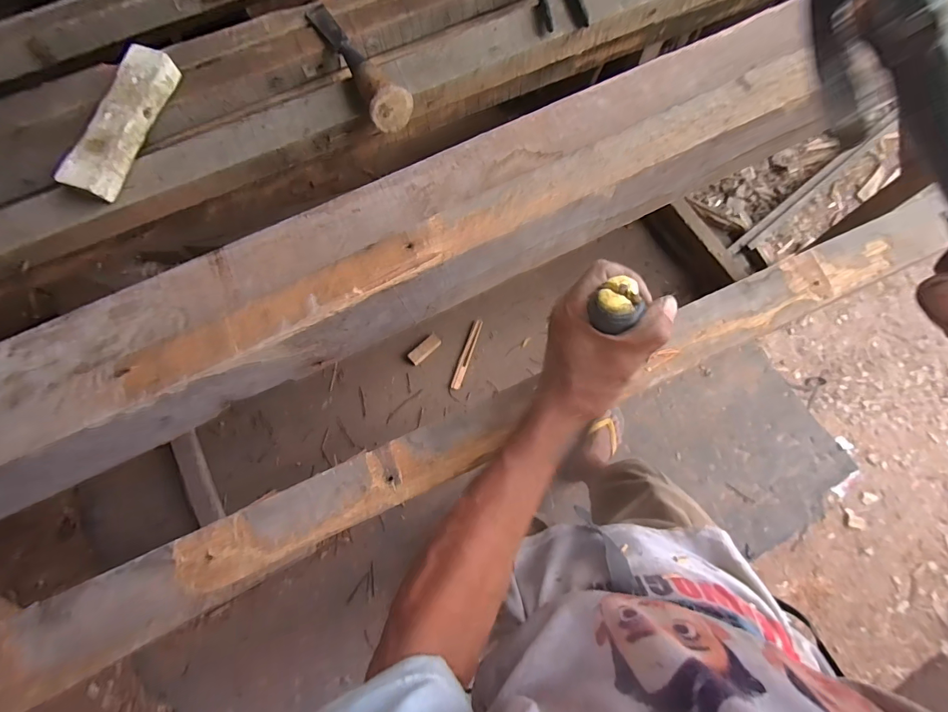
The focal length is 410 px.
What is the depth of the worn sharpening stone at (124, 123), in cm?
49.2
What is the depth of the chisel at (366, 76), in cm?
50.9
